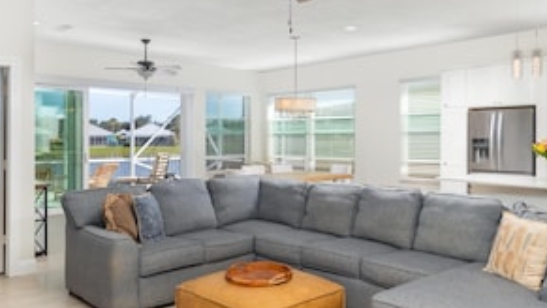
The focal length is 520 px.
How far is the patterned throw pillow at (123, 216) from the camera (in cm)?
406.2
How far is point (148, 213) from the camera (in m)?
4.117
